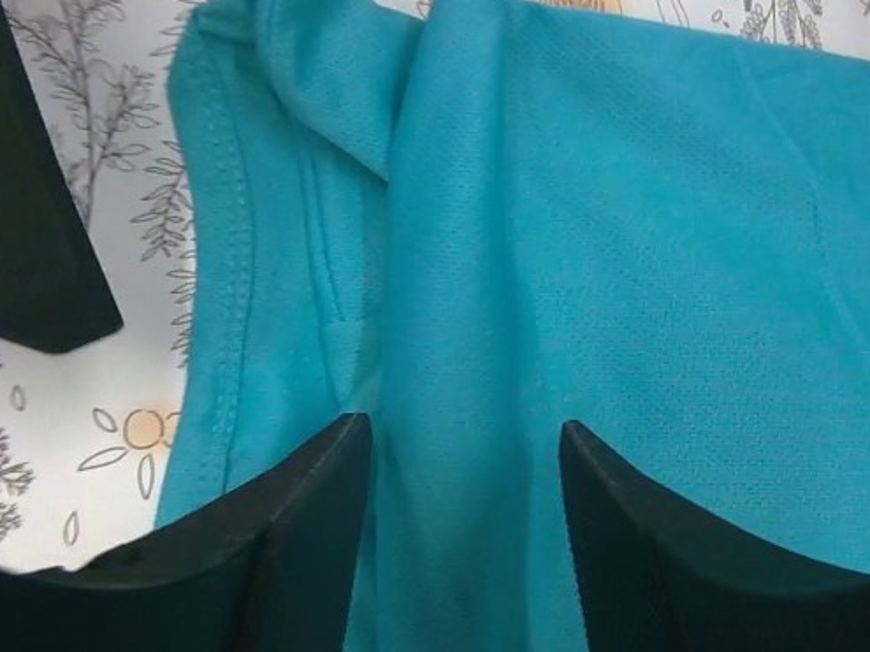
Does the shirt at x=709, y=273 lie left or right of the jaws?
My answer: right.
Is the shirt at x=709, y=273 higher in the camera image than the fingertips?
Yes.
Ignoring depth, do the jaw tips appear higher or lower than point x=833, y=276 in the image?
The jaw tips are lower in the image.
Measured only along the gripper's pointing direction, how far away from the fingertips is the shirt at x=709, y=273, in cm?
3.8 cm.
